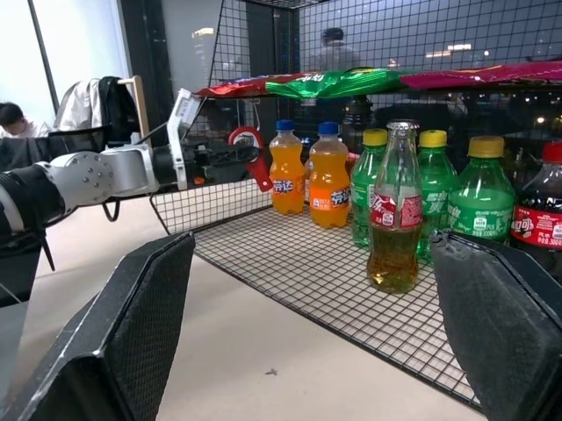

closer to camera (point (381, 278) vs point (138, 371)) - Point (138, 371).
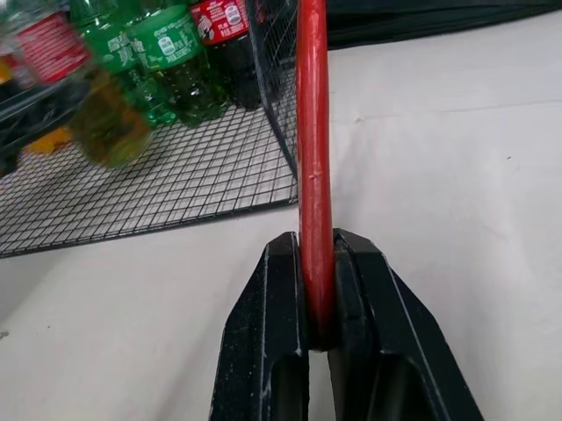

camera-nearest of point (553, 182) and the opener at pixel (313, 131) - The opener at pixel (313, 131).
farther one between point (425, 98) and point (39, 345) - Point (425, 98).
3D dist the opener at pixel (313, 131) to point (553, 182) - 16 centimeters.
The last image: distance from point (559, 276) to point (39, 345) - 26 centimeters.
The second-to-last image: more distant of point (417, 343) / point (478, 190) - Point (478, 190).
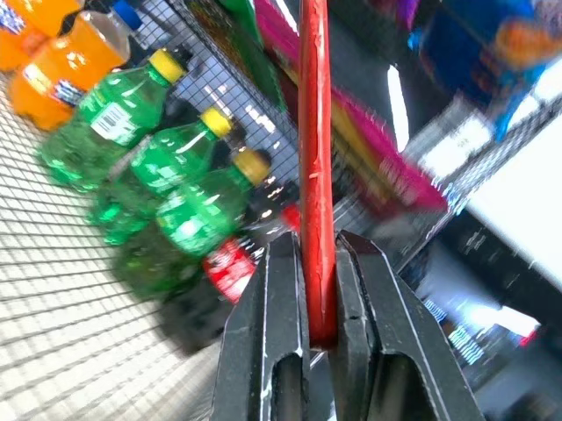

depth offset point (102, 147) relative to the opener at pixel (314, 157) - 24 centimeters.
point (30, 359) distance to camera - 19 centimeters.
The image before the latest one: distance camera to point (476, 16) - 34 centimeters.
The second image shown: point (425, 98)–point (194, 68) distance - 21 centimeters.
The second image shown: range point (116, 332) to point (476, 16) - 41 centimeters.
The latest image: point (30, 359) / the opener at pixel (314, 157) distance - 20 centimeters.
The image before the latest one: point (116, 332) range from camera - 19 centimeters.
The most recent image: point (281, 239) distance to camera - 9 centimeters.
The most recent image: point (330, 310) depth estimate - 7 centimeters.
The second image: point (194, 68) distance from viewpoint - 33 centimeters.
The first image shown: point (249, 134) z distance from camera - 49 centimeters.
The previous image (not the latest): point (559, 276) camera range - 14 centimeters.
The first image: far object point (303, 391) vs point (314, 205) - Point (314, 205).
